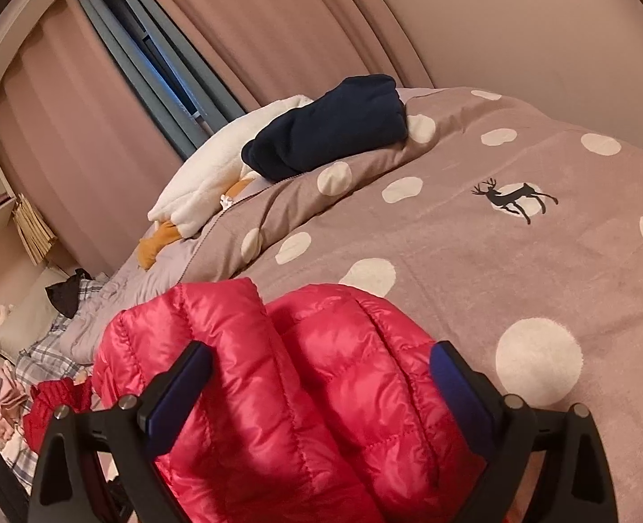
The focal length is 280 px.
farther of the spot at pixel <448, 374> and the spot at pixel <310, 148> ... spot at pixel <310, 148>
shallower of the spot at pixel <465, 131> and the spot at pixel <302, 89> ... spot at pixel <465, 131>
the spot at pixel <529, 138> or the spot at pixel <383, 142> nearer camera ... spot at pixel <529, 138>
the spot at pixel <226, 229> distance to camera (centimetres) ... 51.2
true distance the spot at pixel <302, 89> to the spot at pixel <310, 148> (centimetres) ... 84.4
